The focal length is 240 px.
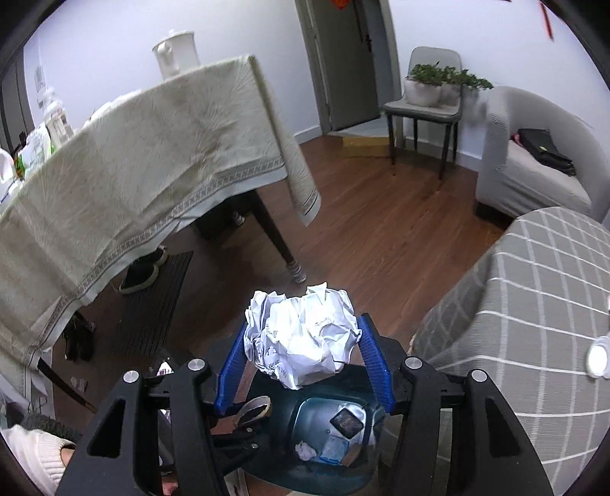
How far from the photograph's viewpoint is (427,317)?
0.313m

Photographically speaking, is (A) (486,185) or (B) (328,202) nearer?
(A) (486,185)

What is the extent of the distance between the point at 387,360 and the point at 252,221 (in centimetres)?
116.1

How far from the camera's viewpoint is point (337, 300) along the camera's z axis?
105 millimetres

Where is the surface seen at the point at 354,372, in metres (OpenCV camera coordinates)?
(0.085, 0.195, 0.359)

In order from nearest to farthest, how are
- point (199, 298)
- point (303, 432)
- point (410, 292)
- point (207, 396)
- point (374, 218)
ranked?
point (207, 396), point (303, 432), point (410, 292), point (199, 298), point (374, 218)

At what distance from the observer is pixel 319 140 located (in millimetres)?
1934

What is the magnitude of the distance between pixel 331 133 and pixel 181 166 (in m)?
2.009

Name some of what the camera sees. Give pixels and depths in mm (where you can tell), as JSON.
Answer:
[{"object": "beige cloth", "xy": [126, 168], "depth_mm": 289}, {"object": "crumpled white paper ball", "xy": [303, 338], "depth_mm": 97}, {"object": "armchair", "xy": [534, 164]}]

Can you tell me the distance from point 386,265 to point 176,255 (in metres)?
1.014

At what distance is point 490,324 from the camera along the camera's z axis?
0.112 m

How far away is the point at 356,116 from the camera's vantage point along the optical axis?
2.168 m

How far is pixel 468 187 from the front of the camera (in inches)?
42.16

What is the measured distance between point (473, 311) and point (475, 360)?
0.320 feet

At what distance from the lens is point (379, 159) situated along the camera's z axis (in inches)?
56.74

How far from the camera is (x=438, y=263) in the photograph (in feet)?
2.530

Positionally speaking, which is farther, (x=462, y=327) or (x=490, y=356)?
(x=462, y=327)

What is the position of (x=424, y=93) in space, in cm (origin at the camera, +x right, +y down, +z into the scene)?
(62.7, -85.8, 88.2)
